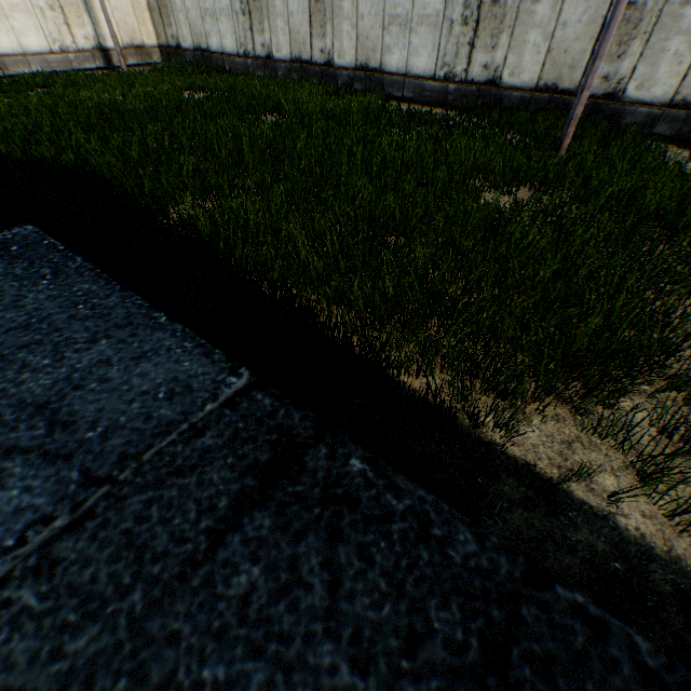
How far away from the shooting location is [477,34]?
454 inches

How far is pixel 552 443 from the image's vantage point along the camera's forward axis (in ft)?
10.2

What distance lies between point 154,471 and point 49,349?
65.9 inches

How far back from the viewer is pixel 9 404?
250cm

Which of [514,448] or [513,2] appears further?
[513,2]

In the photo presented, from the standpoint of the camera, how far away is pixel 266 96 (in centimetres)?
1341

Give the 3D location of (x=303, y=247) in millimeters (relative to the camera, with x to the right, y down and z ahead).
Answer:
(-571, -1342, 4746)

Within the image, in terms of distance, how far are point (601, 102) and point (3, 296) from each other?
49.6ft

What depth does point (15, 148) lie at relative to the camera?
7.46 metres

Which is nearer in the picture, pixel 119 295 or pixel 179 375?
pixel 179 375

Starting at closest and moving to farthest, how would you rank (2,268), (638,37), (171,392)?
(171,392) → (2,268) → (638,37)

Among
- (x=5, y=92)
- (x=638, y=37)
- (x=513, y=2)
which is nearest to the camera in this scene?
(x=638, y=37)

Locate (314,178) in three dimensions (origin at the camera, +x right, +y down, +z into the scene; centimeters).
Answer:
(-64, -348, 720)

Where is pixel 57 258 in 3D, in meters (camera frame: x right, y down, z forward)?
(-3.27, -0.99, 3.93)

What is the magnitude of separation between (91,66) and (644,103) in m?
25.3

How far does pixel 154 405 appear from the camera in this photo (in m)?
2.51

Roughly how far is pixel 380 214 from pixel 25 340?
4.90m

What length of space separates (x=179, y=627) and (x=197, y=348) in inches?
75.4

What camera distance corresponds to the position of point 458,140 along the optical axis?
8.55 metres

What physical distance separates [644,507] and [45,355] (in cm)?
496

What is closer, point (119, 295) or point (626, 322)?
point (119, 295)

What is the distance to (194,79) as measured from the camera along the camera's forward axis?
16109mm

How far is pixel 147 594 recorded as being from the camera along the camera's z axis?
5.61ft
